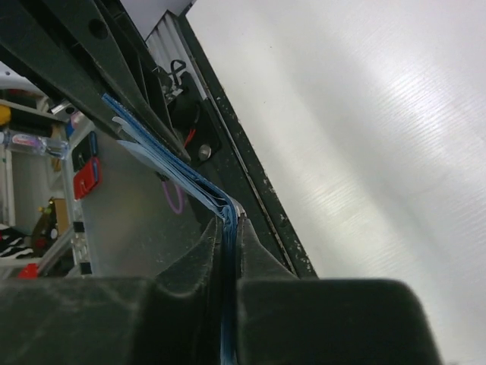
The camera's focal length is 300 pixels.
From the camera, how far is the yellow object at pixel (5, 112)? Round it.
About 216 centimetres.
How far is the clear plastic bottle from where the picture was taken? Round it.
About 82 centimetres.
